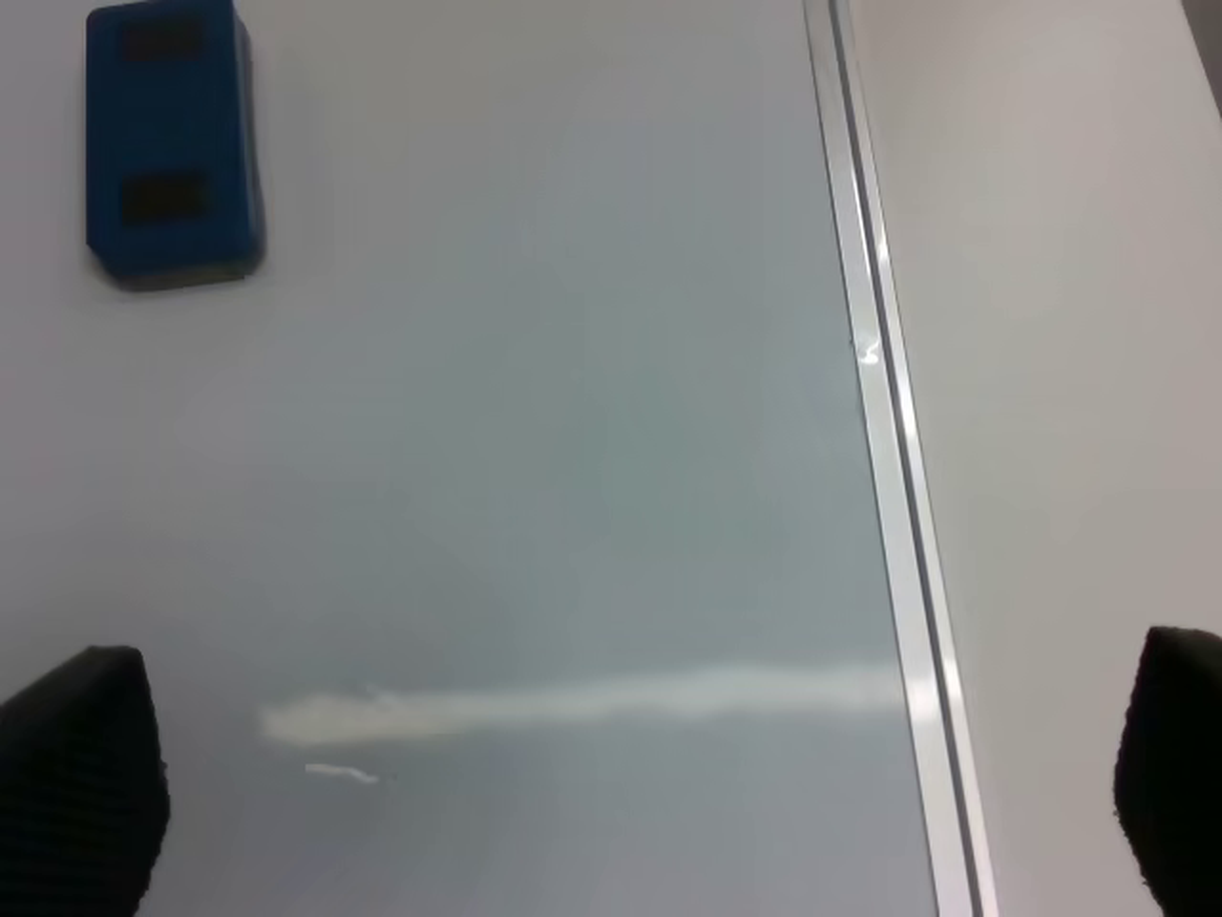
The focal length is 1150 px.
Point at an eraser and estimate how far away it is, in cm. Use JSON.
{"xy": [168, 140], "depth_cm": 40.8}
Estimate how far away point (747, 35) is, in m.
0.451
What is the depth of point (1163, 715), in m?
0.111
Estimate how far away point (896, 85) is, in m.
0.451
